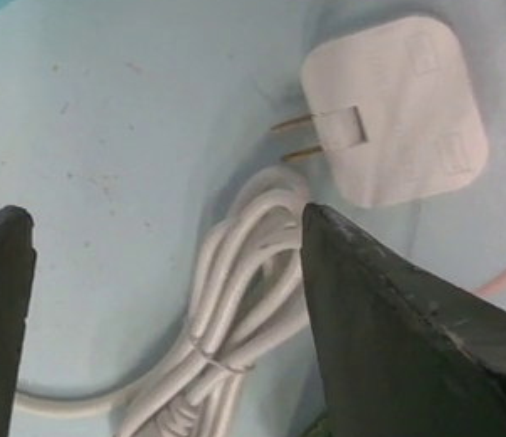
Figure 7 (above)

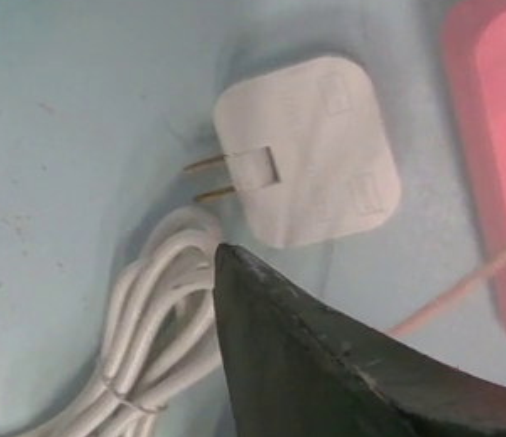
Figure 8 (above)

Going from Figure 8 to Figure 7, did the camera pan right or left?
Left
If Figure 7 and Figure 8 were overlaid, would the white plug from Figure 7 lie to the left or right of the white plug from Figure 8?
Right
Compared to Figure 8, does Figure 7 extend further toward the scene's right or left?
Left
